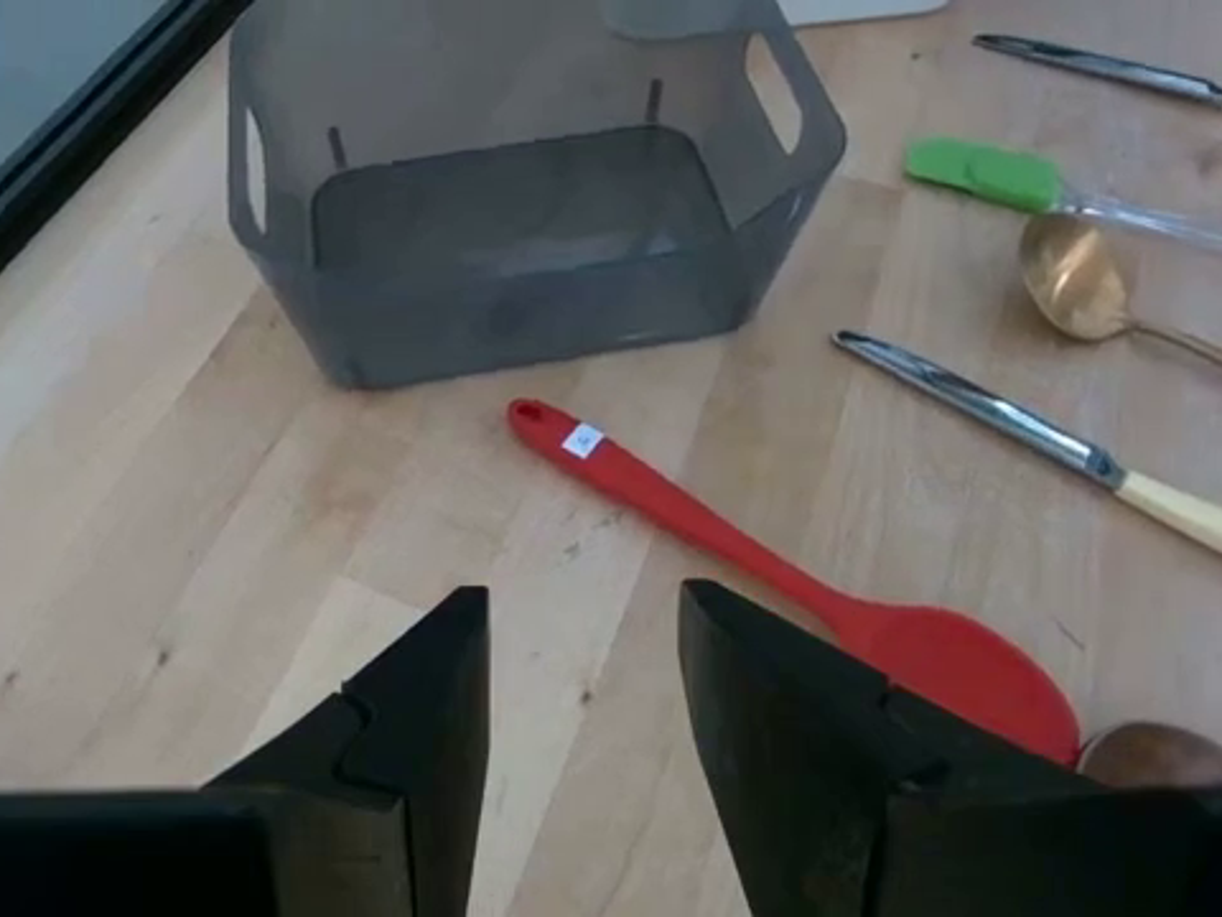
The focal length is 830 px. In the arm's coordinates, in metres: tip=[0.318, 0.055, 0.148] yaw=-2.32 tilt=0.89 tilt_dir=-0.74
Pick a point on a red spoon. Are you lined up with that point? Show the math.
Red spoon: at (933, 648)
Where the gripper would land, going straight down: (544, 804)
Gap right in the image ≈ 0.117 m
Gap up in the image ≈ 0.040 m
Image right, in the arm's axes = (cos(yaw), sin(yaw)) = (cos(-2.32), sin(-2.32)) = (-0.681, -0.732)
Image up, in the arm's axes = (-sin(yaw), cos(yaw)) = (0.732, -0.681)
Move = gap right × image right + gap up × image up = 0.117 × (-0.681, -0.732) + 0.040 × (0.732, -0.681) = (-0.050, -0.113) m
Goal = tip + move = (0.318, 0.055) + (-0.050, -0.113) = (0.268, -0.058) m
Length of the move = √((-0.050)² + (-0.113)²) = 0.124 m
Lined up (within 0.02 m)? 0.124 ≥ 0.02, so no
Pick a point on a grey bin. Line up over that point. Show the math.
Grey bin: at (530, 199)
Where the gripper would land, going straight down: (544, 804)
Gap right in the image ≈ 0.000 m
Gap up in the image ≈ 0.243 m
Image right, in the arm's axes = (cos(yaw), sin(yaw)) = (cos(-2.32), sin(-2.32)) = (-0.681, -0.732)
Image up, in the arm's axes = (-sin(yaw), cos(yaw)) = (0.732, -0.681)
Move = gap right × image right + gap up × image up = 0.000 × (-0.681, -0.732) + 0.243 × (0.732, -0.681) = (0.178, -0.165) m
Goal = tip + move = (0.318, 0.055) + (0.178, -0.165) = (0.496, -0.110) m
Length of the move = √(0.178² + (-0.165)²) = 0.243 m
Lined up already (within 0.02 m)? 0.243 ≥ 0.02, so no
